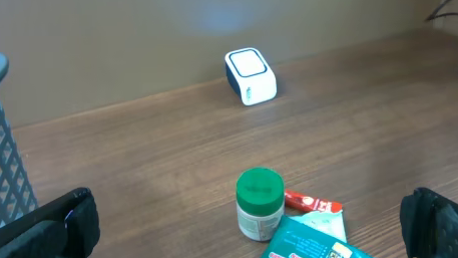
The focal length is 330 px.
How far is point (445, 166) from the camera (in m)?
0.565
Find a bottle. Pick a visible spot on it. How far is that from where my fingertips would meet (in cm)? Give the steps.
Where the fingertips would meet: at (251, 204), depth ≈ 9.5 cm
Bottle: at (259, 185), depth ≈ 43.5 cm
Ahead = object depth − fingertip depth = 43.5 − 9.5 = 34.0 cm
Right of the fingertips ≈ 0.7 cm
Down from the fingertips ≈ 9.4 cm
Total distance = √(ahead² + right² + down²) = √(34.0² + 0.7² + 9.4²) = 35.3 cm
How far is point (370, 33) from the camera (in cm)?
100.8
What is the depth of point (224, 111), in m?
0.720
